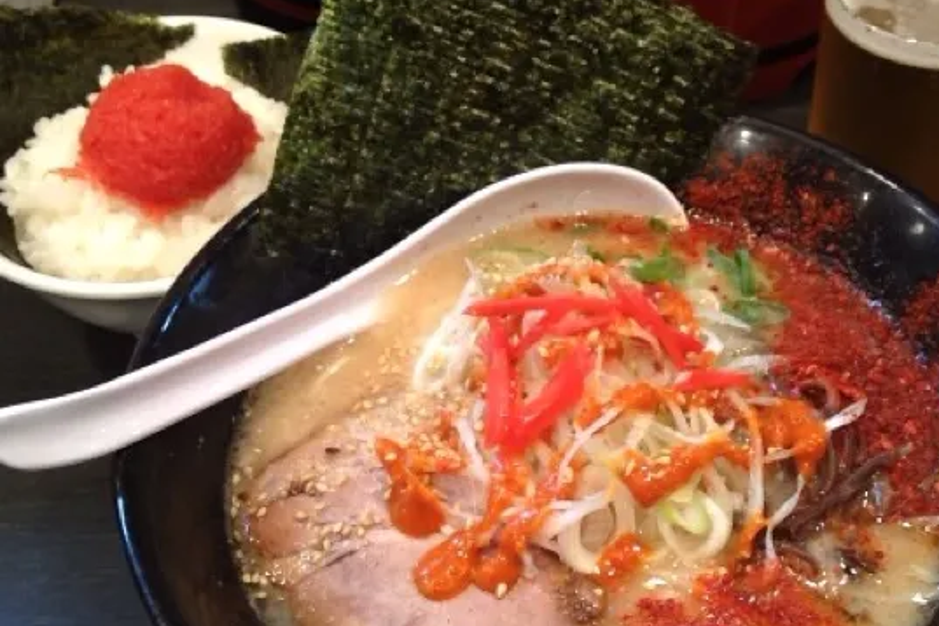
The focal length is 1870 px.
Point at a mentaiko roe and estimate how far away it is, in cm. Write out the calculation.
Pixel: (165, 139)
Endpoints: (81, 144), (257, 132)
Size in pixels = sqrt((257 - 81)^2 + (144 - 132)^2) = 176 px
Real size ≈ 4.9 cm
Depth = focal length * real size / size in pixels = 1870 * 4.9 / 176 = 52.1 cm
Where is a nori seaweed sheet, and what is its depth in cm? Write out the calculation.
Pixel: (478, 76)
Endpoints: (289, 114), (747, 44)
Size in pixels = sqrt((747 - 289)^2 + (114 - 44)^2) = 463 px
Real size ≈ 11.9 cm
Depth = focal length * real size / size in pixels = 1870 * 11.9 / 463 = 48.1 cm
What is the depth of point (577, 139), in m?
0.50
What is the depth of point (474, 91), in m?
0.48
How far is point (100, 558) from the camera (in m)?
0.49
